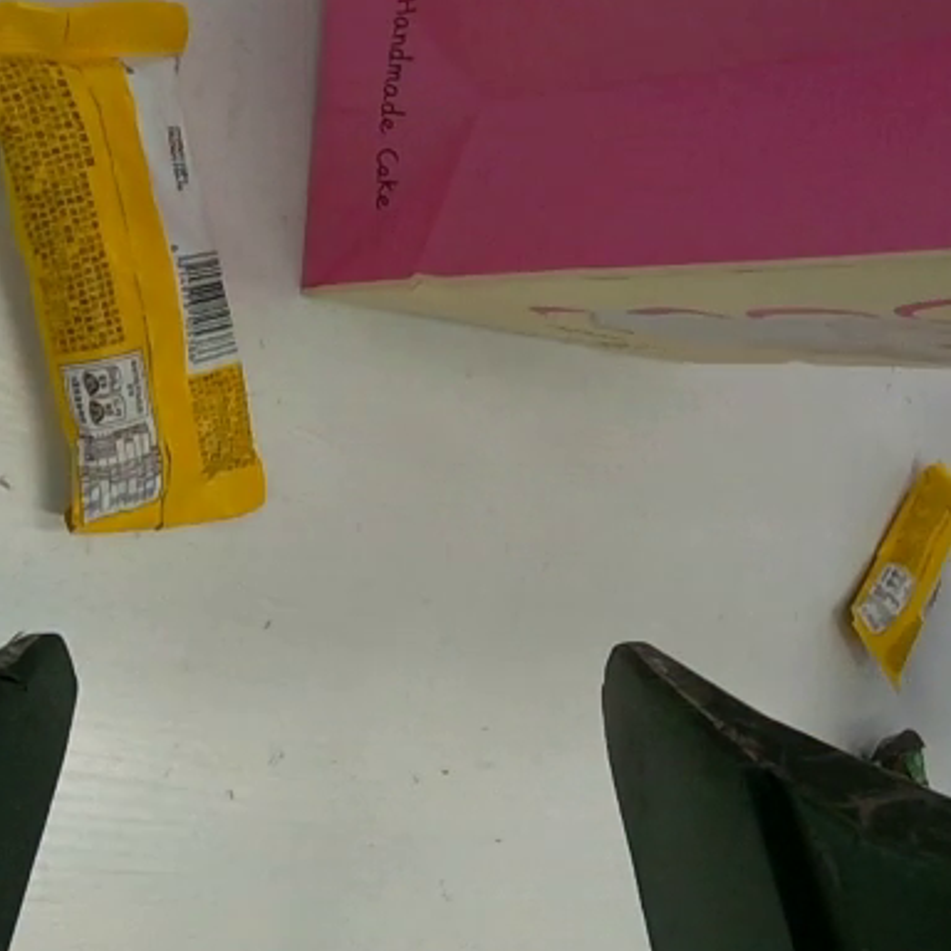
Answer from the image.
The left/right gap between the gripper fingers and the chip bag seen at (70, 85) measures 7 cm to the left.
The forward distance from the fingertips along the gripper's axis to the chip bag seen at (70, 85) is 15 cm.
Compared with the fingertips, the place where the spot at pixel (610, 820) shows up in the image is lower.
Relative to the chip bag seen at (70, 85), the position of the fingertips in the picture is lower.
